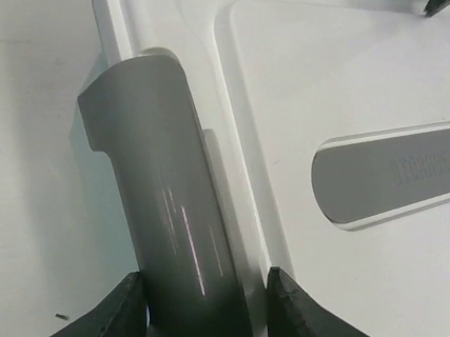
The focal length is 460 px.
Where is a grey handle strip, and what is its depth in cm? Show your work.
Pixel: (137, 108)
Edge pixels: (132, 237), (221, 214)
Span in the image = sqrt((221 - 132)**2 + (237 - 214)**2) = 92 px
Actual span ~ 2.7 cm
Depth = focal length * actual span / span in the image = 460 * 2.7 / 92 = 13.5 cm
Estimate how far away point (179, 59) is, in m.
0.15
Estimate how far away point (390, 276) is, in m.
0.19
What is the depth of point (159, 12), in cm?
15.0
